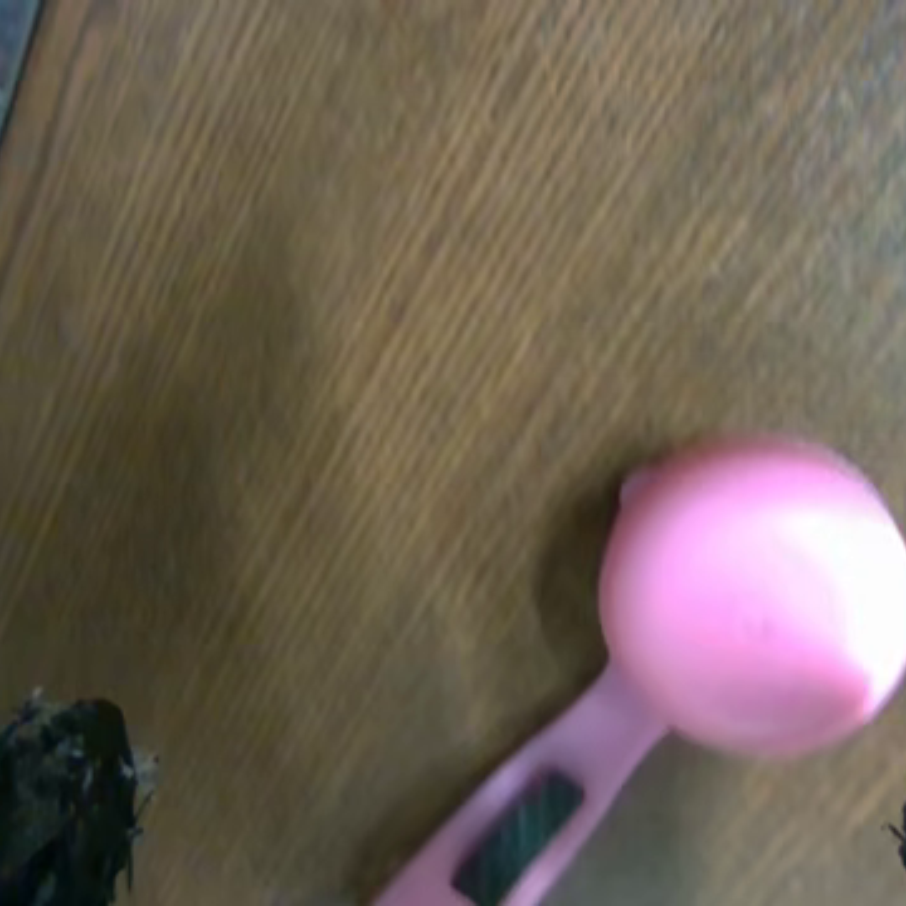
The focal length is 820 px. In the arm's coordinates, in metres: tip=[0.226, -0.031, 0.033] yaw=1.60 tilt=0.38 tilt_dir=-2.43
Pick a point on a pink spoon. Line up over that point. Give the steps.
Pink spoon: at (756, 592)
Going straight down, the gripper lands at: (600, 623)
Error right in the image ≈ 0.024 m
Error up in the image ≈ 0.013 m
Image right, in the arm's axes = (cos(yaw), sin(yaw)) = (cos(1.60), sin(1.60)) = (-0.029, 1.000)
Image up, in the arm's axes = (-sin(yaw), cos(yaw)) = (-1.000, -0.029)
Move = error right · image right + error up · image up = 0.024 · (-0.029, 1.000) + 0.013 · (-1.000, -0.029) = (-0.014, 0.024) m
New position = tip + move = (0.226, -0.031) + (-0.014, 0.024) = (0.212, -0.007) m
Length of the move = √((-0.014)² + 0.024²) = 0.028 m
Lined up to begin with (within 0.02 m)? 0.028 ≥ 0.02, so no
